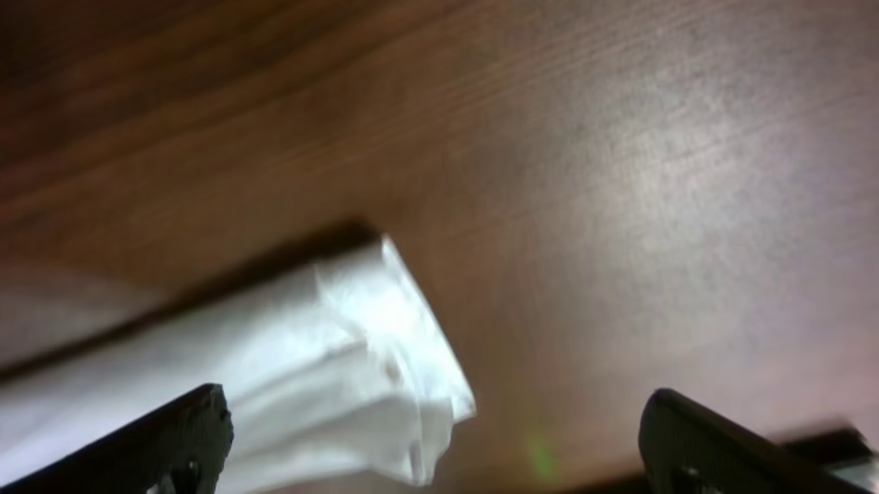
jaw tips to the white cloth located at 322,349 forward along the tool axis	9 centimetres
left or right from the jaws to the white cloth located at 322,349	left
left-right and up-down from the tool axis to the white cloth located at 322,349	left 5 centimetres, down 6 centimetres
